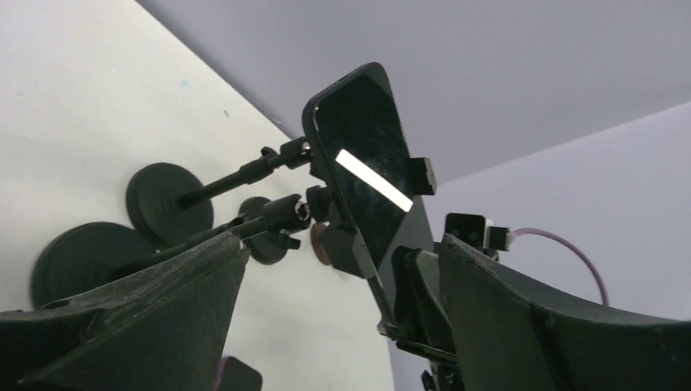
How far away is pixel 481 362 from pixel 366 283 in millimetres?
806

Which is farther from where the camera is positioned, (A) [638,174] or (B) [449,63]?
(A) [638,174]

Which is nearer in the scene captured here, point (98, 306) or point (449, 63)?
point (98, 306)

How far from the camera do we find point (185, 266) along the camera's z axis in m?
0.102

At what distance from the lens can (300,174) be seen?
0.760 meters

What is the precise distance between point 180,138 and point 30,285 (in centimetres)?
25.2

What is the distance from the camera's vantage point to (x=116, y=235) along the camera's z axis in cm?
34.1

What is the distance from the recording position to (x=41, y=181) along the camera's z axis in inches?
12.22

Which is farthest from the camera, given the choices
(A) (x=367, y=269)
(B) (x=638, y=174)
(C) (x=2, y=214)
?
(B) (x=638, y=174)

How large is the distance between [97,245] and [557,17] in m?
0.741

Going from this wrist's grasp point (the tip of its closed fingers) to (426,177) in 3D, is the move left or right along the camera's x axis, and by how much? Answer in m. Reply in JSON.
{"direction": "right", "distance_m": 0.051}

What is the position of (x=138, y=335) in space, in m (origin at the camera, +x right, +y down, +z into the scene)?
(-0.047, 0.030, 0.078)

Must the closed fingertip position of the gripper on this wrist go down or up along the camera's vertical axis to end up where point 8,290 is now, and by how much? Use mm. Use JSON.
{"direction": "down", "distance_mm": 53}

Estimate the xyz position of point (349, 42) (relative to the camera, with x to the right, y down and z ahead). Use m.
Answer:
(-0.001, -0.269, 0.603)

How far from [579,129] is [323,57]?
0.677 m

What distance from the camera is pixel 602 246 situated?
79.1cm

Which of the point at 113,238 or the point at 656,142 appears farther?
the point at 656,142

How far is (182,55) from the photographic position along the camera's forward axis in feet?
1.773

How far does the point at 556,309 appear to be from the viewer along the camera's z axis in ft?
0.230

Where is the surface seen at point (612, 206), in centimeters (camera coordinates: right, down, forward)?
(61.1, 1.6, 81.5)

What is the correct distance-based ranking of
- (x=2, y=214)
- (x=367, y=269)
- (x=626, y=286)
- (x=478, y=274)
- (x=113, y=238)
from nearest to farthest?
(x=478, y=274), (x=367, y=269), (x=2, y=214), (x=113, y=238), (x=626, y=286)

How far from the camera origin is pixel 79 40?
15.33 inches

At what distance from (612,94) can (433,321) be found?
0.827 metres

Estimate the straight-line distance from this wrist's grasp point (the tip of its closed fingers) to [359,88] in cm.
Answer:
7.7

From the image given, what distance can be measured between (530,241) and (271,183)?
0.641 m

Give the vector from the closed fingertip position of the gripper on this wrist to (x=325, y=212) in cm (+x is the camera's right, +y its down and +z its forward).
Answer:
(-0.8, -1.0, 3.6)

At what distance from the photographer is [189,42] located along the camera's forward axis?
570 millimetres
